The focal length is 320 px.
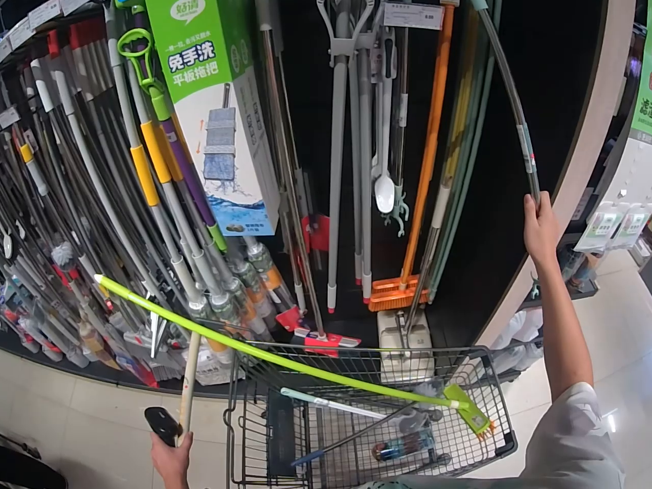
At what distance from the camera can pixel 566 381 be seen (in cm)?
34.5

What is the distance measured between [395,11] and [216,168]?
1.400 feet

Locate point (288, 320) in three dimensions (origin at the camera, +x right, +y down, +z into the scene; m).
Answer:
(-0.155, 0.314, 1.268)

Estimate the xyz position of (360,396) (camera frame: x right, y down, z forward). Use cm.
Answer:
(12.8, 58.7, 110.9)

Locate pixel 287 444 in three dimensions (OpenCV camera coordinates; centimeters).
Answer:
(-11.8, 58.5, 78.4)

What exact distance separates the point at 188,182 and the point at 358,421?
957 mm

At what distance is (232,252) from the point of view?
1062 mm

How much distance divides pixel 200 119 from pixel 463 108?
26.58 inches

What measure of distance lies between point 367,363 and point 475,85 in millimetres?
1439

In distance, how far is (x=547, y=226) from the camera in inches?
17.70

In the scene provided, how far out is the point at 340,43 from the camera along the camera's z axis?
424 millimetres

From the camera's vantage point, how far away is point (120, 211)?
32.40 inches

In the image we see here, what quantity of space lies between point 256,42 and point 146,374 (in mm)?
1508

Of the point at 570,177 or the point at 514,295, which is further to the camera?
the point at 514,295

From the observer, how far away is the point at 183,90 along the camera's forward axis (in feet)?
1.485

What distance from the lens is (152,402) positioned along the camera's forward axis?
1.549 metres

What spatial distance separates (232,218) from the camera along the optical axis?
67.2 cm

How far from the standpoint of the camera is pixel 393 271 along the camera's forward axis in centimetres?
130.3

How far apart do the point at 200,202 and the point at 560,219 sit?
87.2 centimetres
